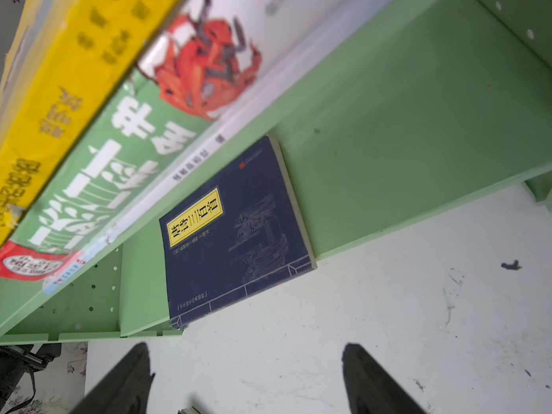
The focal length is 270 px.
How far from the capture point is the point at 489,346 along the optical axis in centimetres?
25.4

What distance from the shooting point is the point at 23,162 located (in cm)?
6.5

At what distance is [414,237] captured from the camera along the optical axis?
30.7 centimetres

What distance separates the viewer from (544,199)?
9.85 inches

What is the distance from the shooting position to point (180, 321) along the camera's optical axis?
283 mm

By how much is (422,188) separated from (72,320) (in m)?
0.426

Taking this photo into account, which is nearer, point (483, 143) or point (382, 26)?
point (382, 26)

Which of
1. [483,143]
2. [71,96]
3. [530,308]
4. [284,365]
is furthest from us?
[284,365]

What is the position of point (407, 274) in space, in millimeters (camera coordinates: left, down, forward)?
(-135, 66, 301)

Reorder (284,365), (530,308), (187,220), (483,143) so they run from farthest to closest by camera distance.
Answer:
(284,365) → (187,220) → (530,308) → (483,143)

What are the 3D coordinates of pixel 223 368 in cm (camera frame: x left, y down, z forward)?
(8.1, 22.7, 39.6)

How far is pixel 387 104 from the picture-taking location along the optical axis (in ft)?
0.739

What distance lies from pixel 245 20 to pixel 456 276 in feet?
0.989

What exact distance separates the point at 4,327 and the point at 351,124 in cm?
35.5

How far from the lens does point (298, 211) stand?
239 mm

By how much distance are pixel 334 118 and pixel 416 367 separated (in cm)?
23.4

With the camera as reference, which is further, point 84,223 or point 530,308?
point 530,308

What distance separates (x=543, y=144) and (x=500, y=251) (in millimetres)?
131

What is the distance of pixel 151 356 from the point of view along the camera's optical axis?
49.7cm

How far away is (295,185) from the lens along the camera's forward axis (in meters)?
0.255

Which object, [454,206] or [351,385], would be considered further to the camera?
[454,206]

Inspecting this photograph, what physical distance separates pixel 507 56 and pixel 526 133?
0.168 feet

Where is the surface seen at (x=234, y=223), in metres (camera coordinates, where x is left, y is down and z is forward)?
(0.044, 0.016, 0.271)
